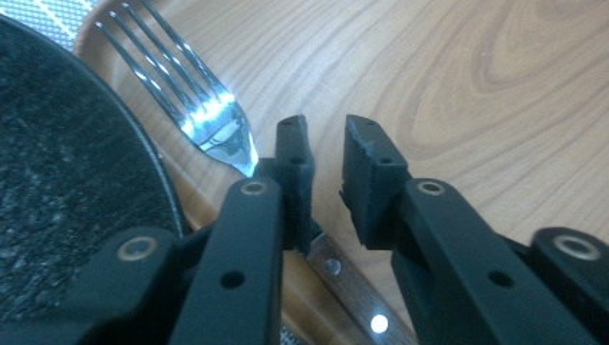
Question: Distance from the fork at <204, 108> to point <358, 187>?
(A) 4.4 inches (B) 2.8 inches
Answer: B

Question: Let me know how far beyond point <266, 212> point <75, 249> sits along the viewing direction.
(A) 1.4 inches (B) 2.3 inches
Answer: A

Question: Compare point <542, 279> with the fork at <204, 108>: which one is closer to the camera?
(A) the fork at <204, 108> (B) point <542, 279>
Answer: B

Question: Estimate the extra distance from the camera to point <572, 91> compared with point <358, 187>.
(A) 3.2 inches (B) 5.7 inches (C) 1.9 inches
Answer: C

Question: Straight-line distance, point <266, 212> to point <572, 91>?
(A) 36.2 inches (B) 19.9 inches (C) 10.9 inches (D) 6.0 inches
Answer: D

